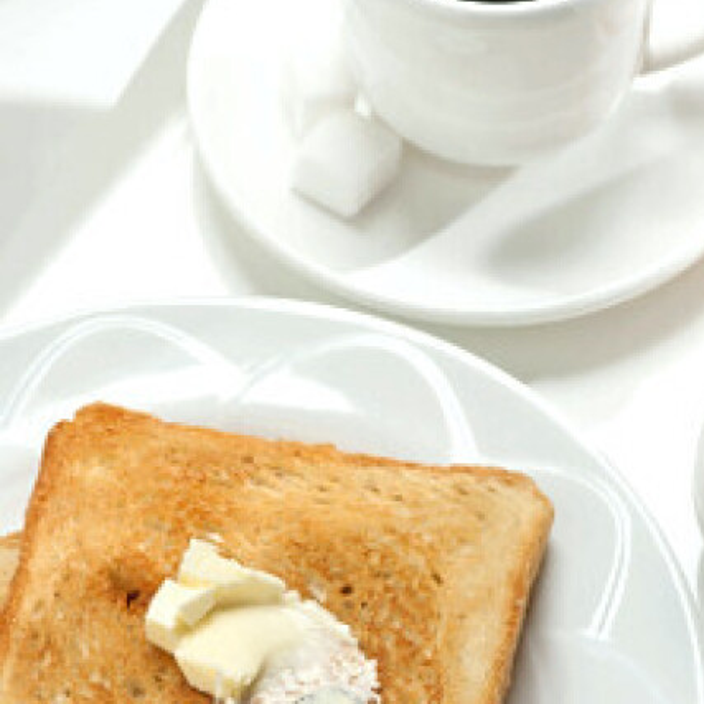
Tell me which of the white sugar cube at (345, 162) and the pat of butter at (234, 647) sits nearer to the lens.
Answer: The pat of butter.
